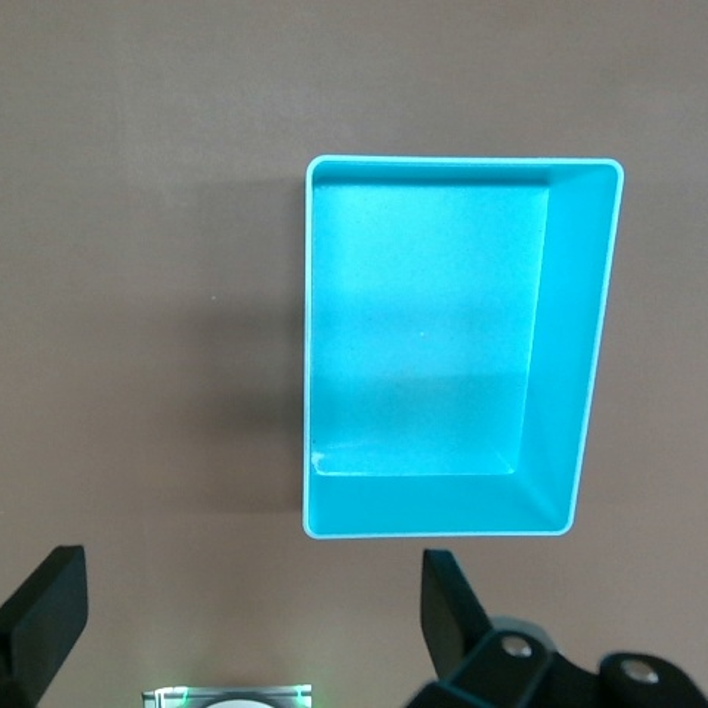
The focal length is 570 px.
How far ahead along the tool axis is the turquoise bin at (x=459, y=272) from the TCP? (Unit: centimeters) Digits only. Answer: 39.3
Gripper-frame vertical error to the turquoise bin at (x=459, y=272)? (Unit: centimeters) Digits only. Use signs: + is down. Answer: -9.5
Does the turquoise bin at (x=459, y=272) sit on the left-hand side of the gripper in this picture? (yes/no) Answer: No.
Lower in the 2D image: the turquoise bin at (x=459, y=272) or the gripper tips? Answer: The gripper tips.
